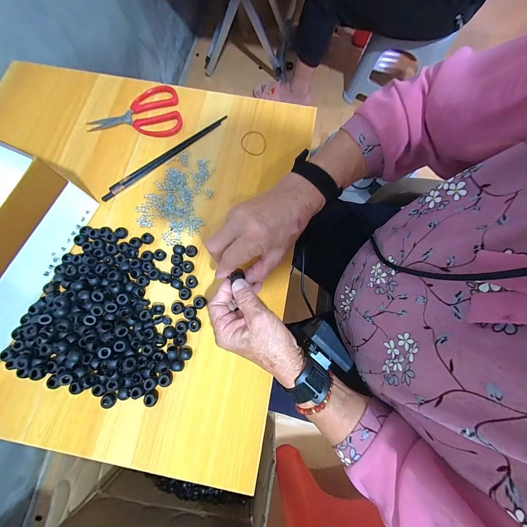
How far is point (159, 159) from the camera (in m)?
0.40
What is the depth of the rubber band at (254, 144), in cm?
40.9
